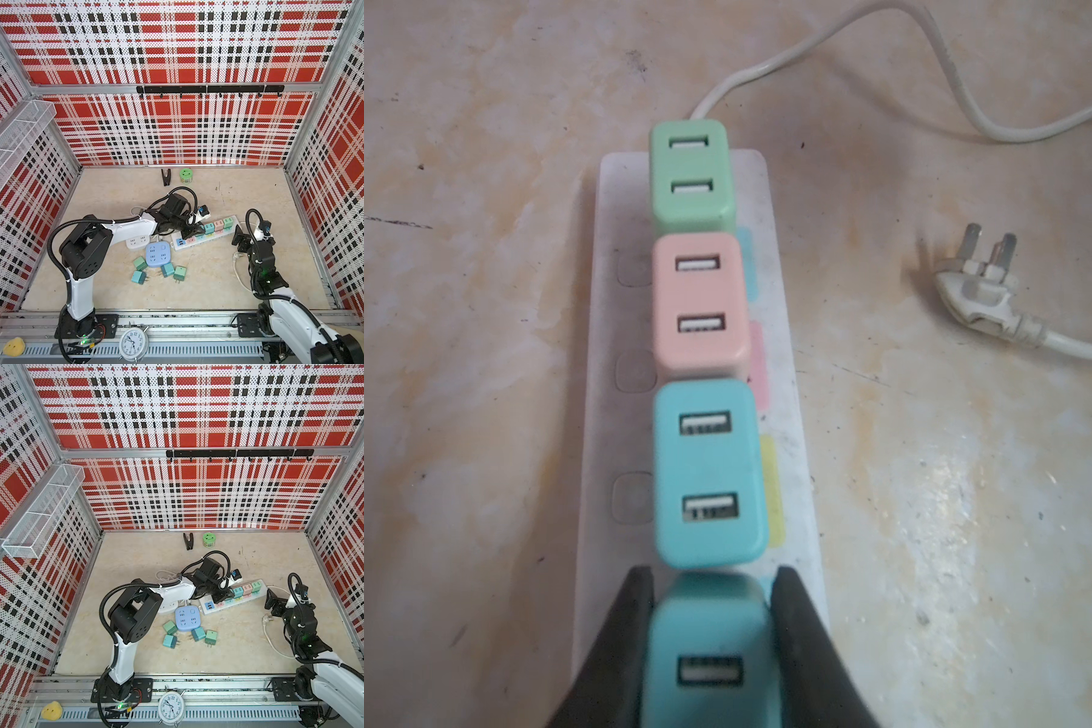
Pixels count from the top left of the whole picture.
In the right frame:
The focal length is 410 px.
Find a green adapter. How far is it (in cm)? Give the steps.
Location: (692, 176)
Edge pixels: (651, 177), (733, 175)
Size in the image = sqrt((733 - 651)**2 + (177 - 175)**2) = 82 px
Physical size ~ 2.5 cm
Depth = focal length * physical size / size in the image = 410 * 2.5 / 82 = 12.5 cm
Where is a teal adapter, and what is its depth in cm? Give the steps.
Location: (707, 472)
Edge pixels: (655, 478), (761, 469)
Size in the image = sqrt((761 - 655)**2 + (478 - 469)**2) = 106 px
Physical size ~ 2.4 cm
Depth = focal length * physical size / size in the image = 410 * 2.4 / 106 = 9.3 cm
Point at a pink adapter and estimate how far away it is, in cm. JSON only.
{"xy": [699, 302], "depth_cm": 10.9}
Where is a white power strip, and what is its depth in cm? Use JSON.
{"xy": [619, 328], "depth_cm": 15.4}
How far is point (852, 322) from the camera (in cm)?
19.4
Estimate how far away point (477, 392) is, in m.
0.18
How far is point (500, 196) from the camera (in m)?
0.22
